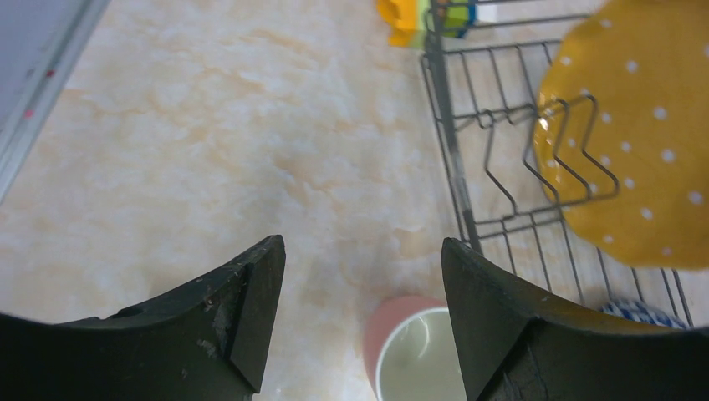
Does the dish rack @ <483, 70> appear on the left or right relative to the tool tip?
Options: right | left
right
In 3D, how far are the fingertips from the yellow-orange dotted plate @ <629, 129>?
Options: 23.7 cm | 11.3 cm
23.7 cm
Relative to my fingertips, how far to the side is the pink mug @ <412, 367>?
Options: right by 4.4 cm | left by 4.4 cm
right by 4.4 cm
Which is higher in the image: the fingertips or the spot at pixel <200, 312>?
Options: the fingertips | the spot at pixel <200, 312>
the fingertips
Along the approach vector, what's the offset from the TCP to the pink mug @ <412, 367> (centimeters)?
0.7 cm
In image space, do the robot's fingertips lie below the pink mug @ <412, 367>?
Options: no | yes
no
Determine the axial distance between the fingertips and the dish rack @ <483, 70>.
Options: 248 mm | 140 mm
248 mm
